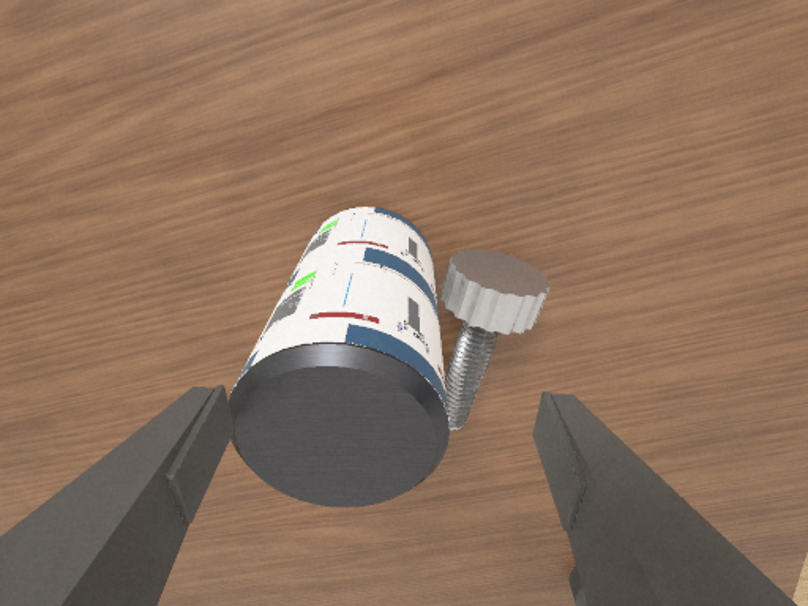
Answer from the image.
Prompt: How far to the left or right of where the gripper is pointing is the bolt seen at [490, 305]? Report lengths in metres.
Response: Right: 0.042 m.

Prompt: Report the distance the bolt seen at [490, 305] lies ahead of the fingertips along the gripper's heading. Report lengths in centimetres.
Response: 7.8 cm.

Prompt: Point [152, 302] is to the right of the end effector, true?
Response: No.

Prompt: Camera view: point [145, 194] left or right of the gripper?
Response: Left.

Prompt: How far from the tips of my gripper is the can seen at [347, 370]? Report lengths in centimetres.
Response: 1.5 cm.

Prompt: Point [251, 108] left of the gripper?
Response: Yes.

